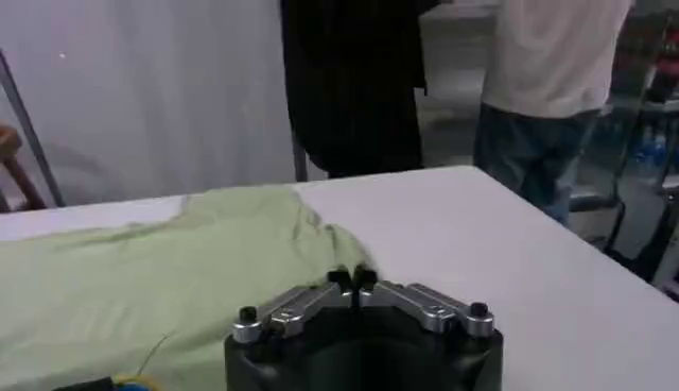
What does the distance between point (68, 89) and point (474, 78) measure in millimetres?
1881

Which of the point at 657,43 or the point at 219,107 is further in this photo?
the point at 219,107

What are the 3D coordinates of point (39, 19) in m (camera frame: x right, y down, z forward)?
(-1.293, -0.773, 1.482)

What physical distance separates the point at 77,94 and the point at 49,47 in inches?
8.07

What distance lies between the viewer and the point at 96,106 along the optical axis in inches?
64.81

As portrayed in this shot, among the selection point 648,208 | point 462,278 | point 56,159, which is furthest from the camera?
point 56,159

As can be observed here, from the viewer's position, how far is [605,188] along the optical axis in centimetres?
142.1

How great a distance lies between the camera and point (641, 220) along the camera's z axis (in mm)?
1455

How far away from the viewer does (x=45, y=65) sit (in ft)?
5.080

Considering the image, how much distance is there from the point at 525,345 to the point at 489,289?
7.4 centimetres

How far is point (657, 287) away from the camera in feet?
4.286

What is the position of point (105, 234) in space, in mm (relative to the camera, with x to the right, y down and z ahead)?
(-340, 46, 497)

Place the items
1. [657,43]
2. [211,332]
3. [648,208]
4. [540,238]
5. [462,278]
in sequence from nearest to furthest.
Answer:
[211,332], [462,278], [540,238], [657,43], [648,208]

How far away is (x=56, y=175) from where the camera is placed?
174.8cm

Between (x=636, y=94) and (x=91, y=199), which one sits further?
(x=91, y=199)

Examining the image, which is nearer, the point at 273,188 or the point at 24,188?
the point at 273,188

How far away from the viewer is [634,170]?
57.95 inches

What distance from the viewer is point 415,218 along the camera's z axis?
0.510 meters

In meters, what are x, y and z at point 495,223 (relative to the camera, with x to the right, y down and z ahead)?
(0.212, 0.030, 0.488)

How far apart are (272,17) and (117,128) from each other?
0.920 metres

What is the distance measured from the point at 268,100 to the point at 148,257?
4.750 feet

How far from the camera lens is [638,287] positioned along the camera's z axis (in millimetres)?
361

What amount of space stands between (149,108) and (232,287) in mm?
1629
